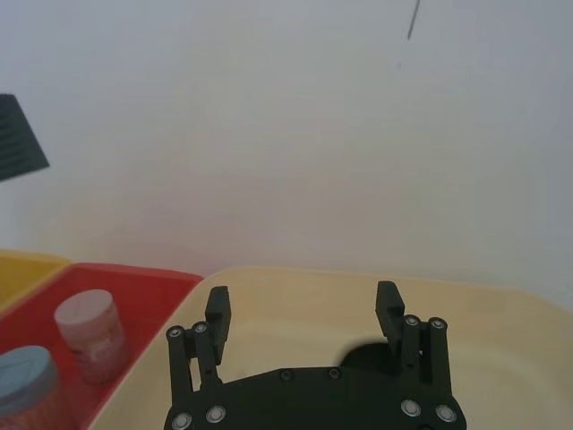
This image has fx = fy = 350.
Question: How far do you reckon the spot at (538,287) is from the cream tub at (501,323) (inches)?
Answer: 3.0 in or so.

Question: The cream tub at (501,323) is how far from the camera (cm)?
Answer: About 35.0 cm from the camera.

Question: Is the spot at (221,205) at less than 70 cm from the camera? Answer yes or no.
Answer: Yes

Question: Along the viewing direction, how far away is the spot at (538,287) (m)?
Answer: Depth: 0.385 m.

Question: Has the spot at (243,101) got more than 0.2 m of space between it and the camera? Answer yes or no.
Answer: Yes

